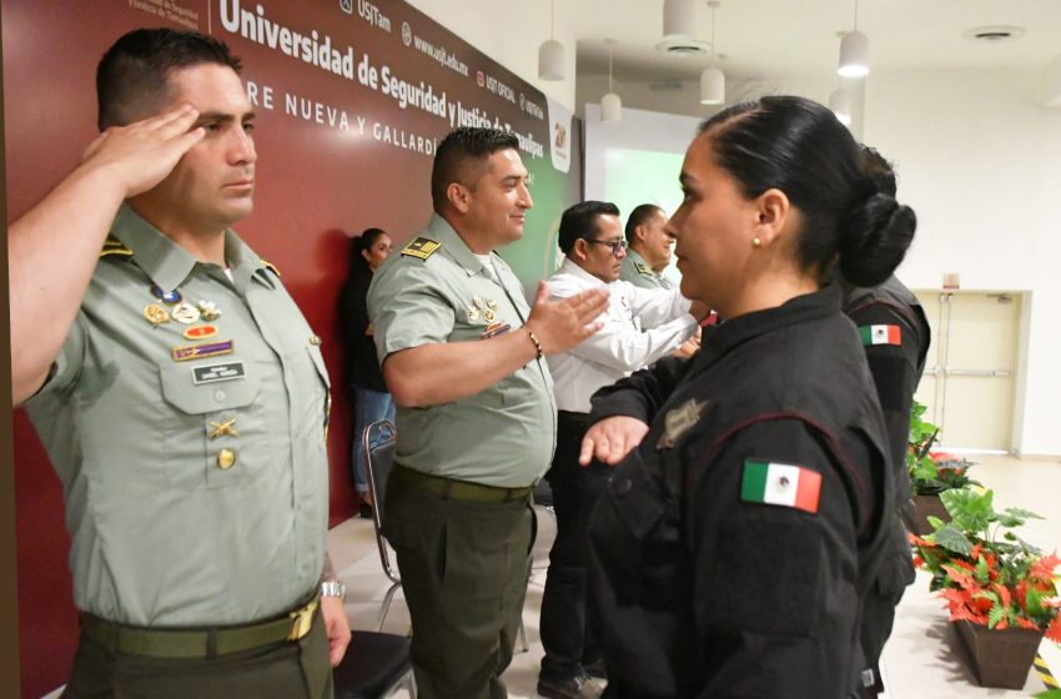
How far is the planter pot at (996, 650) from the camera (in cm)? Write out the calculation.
Opposite edges: (955, 636), (1043, 636)
Physical size ≈ 24.0 cm
Size in pixels = 1043 - 955 = 88 px
Focal length ≈ 820 px
Distance = focal length × physical size / size in pixels = 820 × 24.0 / 88 = 223.6 cm
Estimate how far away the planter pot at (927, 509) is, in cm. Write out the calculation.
Opposite edges: (903, 516), (950, 516)
Physical size ≈ 20.5 cm
Size in pixels = 950 - 903 = 47 px
Distance = focal length × physical size / size in pixels = 820 × 20.5 / 47 = 357.7 cm
